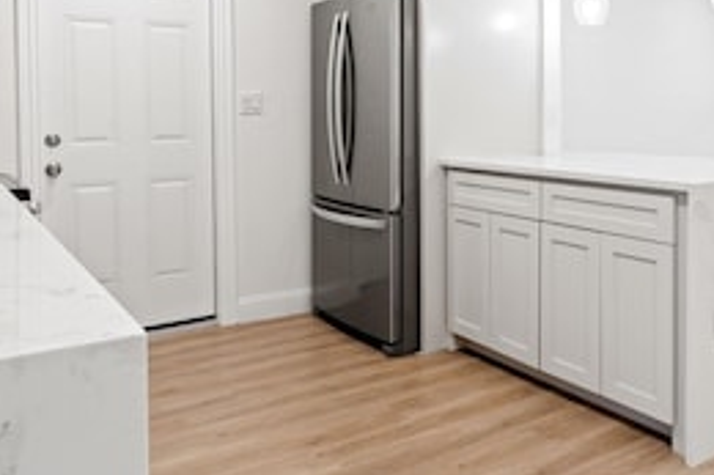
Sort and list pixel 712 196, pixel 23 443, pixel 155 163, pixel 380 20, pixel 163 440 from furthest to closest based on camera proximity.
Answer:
pixel 155 163 → pixel 380 20 → pixel 163 440 → pixel 712 196 → pixel 23 443

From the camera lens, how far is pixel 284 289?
174 inches

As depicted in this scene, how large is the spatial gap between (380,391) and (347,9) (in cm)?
184

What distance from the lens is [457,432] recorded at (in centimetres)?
277

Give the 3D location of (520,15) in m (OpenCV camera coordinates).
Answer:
(0.86, -1.17, 3.72)

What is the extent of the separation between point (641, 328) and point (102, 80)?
9.37 feet

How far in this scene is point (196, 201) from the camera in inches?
166

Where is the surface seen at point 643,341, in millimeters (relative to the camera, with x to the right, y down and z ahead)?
(1002, 362, 2518)

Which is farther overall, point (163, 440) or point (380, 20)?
point (380, 20)

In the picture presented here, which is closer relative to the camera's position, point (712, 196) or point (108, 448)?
point (108, 448)

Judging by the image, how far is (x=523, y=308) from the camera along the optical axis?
3098 millimetres

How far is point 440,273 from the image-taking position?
365 cm

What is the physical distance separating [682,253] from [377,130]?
1.68 metres

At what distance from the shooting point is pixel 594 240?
8.80ft

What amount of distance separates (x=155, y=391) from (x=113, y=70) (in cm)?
162

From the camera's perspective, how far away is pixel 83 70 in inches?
153

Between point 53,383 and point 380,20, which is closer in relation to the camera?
point 53,383

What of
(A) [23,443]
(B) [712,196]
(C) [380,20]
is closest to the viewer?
(A) [23,443]

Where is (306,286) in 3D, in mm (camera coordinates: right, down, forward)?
(-247, 256, 4472)

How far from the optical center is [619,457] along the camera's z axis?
249 cm

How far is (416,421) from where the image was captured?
9.51ft

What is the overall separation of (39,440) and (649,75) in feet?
19.6

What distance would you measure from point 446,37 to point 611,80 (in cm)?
273
